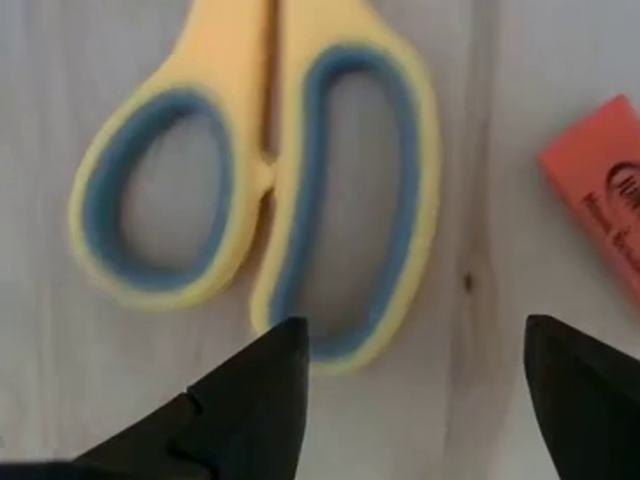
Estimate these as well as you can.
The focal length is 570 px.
Of the two sideways gaps around the orange eraser, is the gap to the left border the larger one?

yes

Because of the orange eraser, which side of the frame is the risky lane, right or left?

right

Suppose a toy car drives from the scissors straight to the photo's right side. Does it have to cross the middle of the photo?

yes

Measured horizontally, which side edge of the photo is a shorter distance from the scissors: right or left?

left

Taking the top-left corner as the origin, which would have the maximum y pixel coordinate, the orange eraser or the scissors?

the orange eraser

